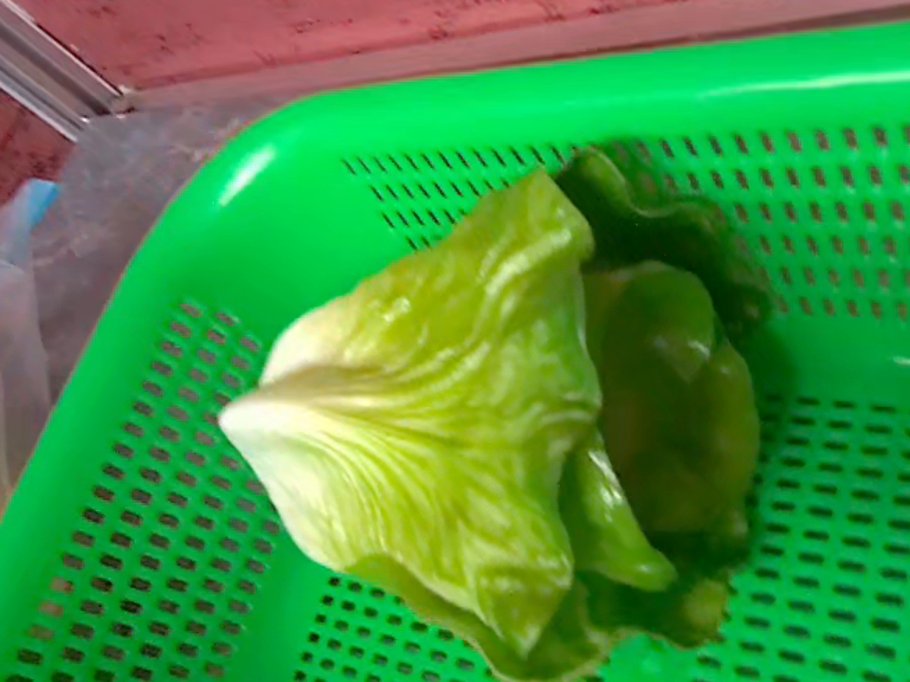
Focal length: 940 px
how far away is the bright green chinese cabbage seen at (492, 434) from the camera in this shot Somewhere near 0.222 metres.
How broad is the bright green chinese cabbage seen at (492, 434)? Probably around 0.143 metres.
